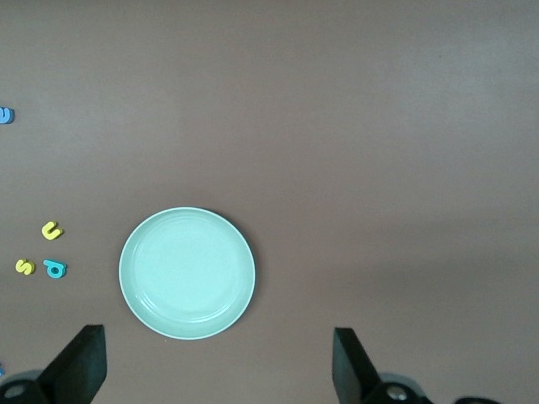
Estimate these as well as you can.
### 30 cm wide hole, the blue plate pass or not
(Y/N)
Y

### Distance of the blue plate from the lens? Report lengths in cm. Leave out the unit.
57.9

